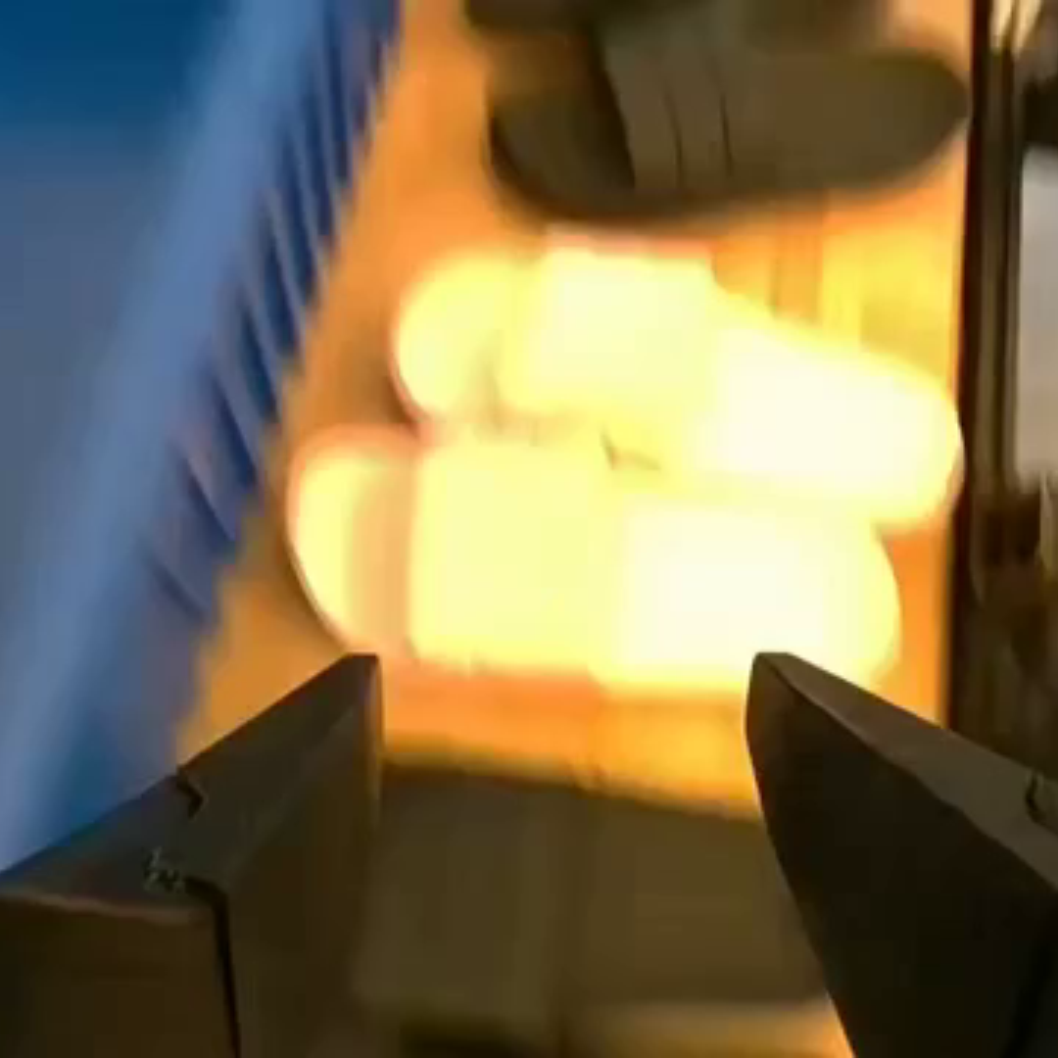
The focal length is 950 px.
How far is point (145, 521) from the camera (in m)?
0.22
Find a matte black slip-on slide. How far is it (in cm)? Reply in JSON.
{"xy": [712, 121], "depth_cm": 42.7}
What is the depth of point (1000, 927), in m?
0.06
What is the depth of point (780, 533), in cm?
39.5
